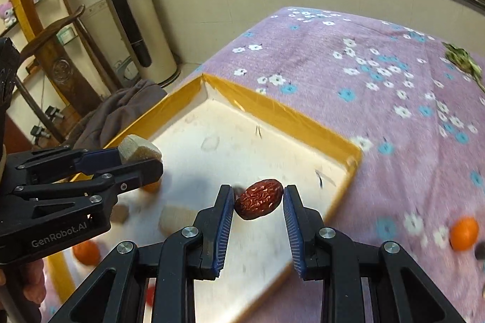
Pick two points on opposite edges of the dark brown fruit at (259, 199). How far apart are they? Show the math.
Actual size: about 1.8 cm
Edges: (252, 185), (267, 214)
Apparent size = sqrt((267 - 252)^2 + (214 - 185)^2) = 33 px
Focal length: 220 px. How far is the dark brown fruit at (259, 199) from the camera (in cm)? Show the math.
Depth = focal length * actual size / apparent size = 220 * 1.8 / 33 = 12.0 cm
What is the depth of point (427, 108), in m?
0.24
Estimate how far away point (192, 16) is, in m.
1.50
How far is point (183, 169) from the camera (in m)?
0.23
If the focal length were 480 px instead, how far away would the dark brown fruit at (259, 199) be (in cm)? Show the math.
Depth = focal length * actual size / apparent size = 480 * 1.8 / 33 = 26.2 cm
